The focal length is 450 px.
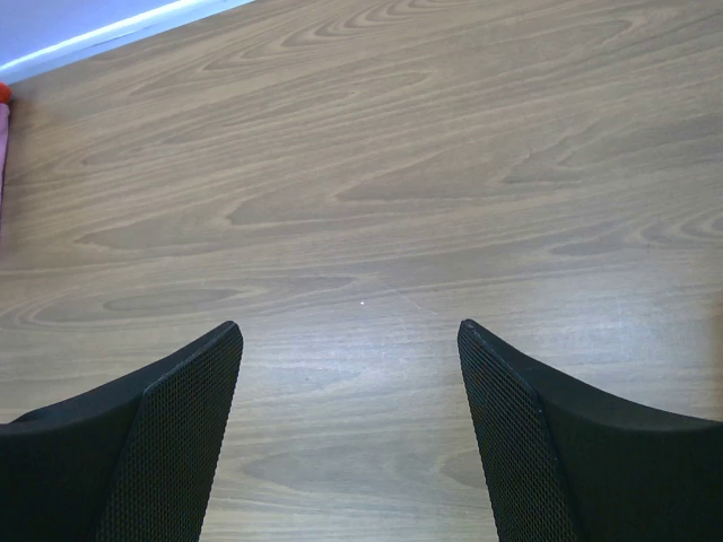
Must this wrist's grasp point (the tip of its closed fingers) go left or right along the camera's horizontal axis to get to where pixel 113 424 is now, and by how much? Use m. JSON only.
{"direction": "left", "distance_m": 0.038}

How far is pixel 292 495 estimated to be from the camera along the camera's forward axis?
0.33m

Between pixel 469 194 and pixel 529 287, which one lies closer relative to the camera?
pixel 529 287

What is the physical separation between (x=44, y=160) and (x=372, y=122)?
0.40 m

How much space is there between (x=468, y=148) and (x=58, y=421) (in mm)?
324

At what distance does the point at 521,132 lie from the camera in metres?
0.33

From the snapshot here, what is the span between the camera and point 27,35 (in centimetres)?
54.4

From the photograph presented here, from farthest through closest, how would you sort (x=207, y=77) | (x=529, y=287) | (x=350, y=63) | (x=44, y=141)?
(x=44, y=141), (x=207, y=77), (x=350, y=63), (x=529, y=287)

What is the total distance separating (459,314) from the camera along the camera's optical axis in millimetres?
318

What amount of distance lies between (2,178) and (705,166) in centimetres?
70.1

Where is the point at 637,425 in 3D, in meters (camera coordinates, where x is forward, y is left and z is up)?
(0.063, -0.039, -0.022)

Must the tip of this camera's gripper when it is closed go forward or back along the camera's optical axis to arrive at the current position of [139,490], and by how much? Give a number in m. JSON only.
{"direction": "back", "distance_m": 0.065}

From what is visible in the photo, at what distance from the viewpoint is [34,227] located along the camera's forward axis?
19.31 inches

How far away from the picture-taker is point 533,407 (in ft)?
0.27

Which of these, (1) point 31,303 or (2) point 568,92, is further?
(1) point 31,303

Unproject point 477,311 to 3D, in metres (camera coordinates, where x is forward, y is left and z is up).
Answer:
(0.314, -0.080, -0.027)

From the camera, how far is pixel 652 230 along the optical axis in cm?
28.8

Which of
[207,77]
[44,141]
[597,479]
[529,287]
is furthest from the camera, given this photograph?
[44,141]

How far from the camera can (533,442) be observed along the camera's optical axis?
0.275ft

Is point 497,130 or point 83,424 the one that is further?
point 497,130

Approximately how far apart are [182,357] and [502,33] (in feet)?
1.18

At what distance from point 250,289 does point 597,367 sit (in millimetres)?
269

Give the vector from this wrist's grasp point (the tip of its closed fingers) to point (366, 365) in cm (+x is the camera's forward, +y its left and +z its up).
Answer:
(18.3, -0.8, -4.9)

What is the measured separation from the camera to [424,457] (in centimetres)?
30.5

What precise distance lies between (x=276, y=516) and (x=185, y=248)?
24.3cm

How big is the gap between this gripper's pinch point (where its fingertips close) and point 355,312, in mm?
196

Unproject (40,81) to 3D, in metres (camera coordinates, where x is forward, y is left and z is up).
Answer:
(0.547, 0.405, 0.239)
